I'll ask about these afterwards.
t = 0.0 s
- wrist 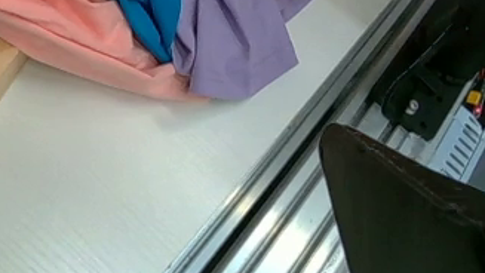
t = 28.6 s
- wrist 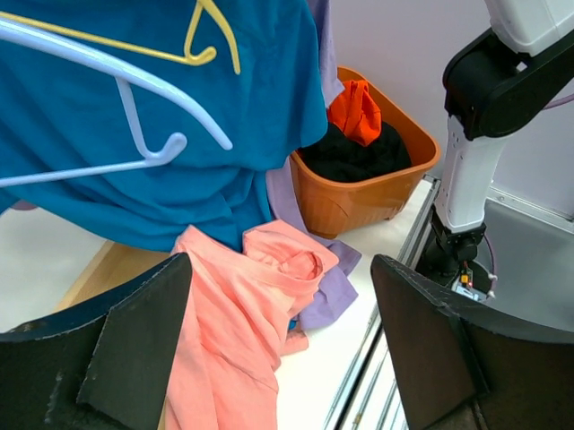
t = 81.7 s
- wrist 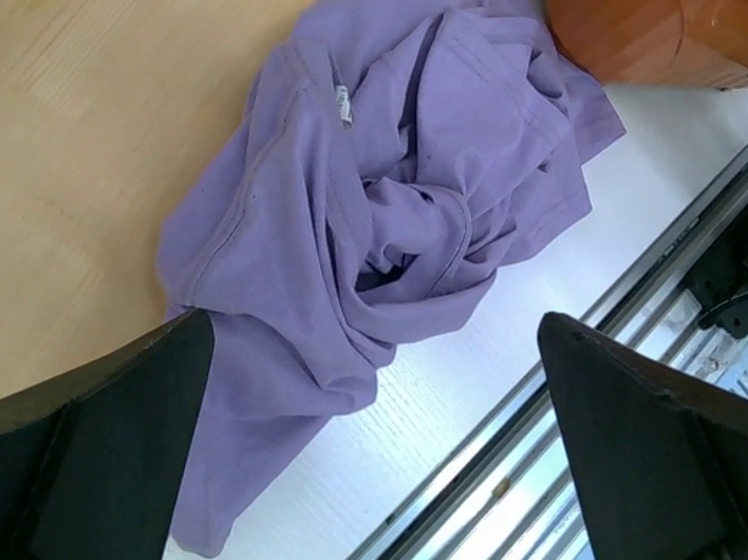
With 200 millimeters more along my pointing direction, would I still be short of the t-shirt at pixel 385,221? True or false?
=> false
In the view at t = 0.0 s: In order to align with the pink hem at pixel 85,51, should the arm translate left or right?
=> left
